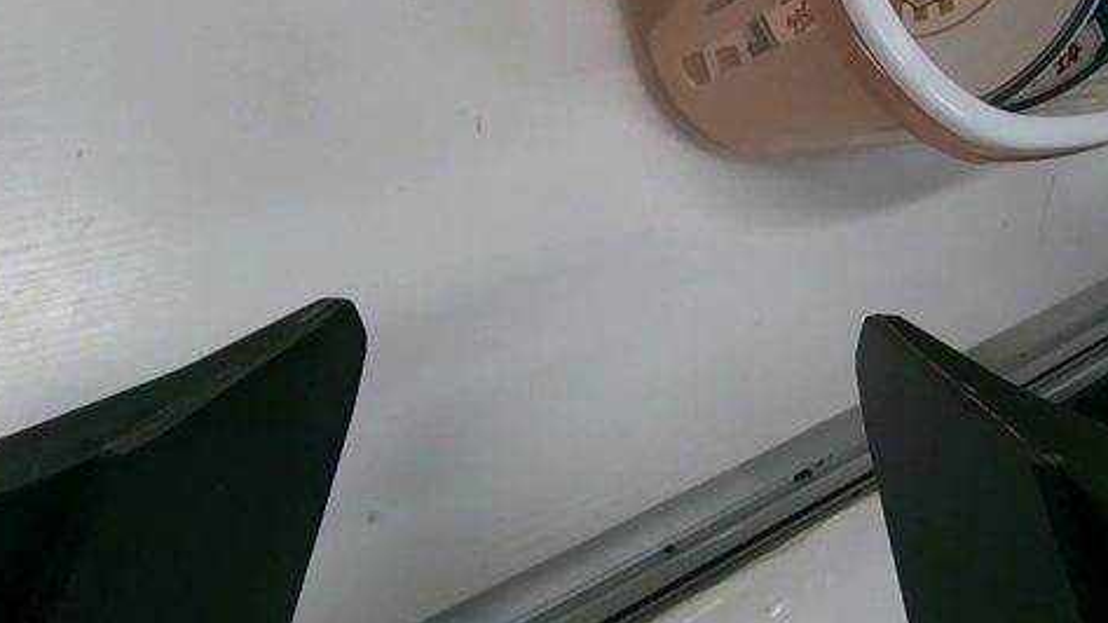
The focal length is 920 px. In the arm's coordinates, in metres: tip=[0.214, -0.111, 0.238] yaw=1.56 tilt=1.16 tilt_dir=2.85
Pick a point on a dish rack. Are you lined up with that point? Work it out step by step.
Dish rack: at (774, 48)
Going straight down, the gripper lands at: (301, 364)
Offset right in the picture ≈ 0.137 m
Offset up in the picture ≈ 0.116 m
Picture right, in the arm's axes = (cos(yaw), sin(yaw)) = (cos(1.56), sin(1.56)) = (0.011, 1.000)
Picture up, in the arm's axes = (-sin(yaw), cos(yaw)) = (-1.000, 0.011)
Move = offset right · picture right + offset up · picture up = 0.137 · (0.011, 1.000) + 0.116 · (-1.000, 0.011) = (-0.114, 0.138) m
Target = tip + move = (0.214, -0.111) + (-0.114, 0.138) = (0.100, 0.027) m
Distance to move = √((-0.114)² + 0.138²) = 0.179 m
Lined up (within 0.02 m)? 0.179 ≥ 0.02, so no
